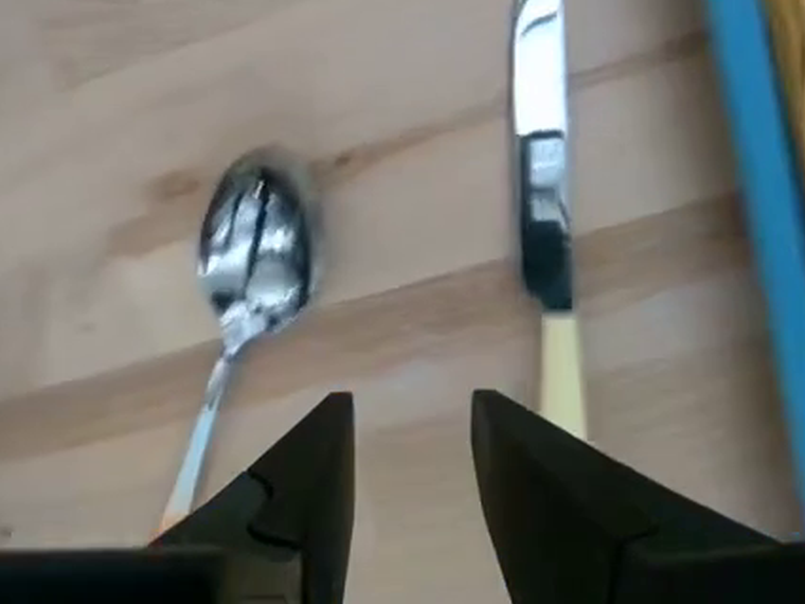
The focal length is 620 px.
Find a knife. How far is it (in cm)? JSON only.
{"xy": [540, 63], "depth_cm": 18.5}
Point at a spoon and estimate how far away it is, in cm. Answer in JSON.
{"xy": [258, 247], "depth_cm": 19.8}
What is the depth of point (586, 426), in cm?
21.2
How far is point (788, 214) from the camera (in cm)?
16.6
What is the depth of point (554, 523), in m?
0.072
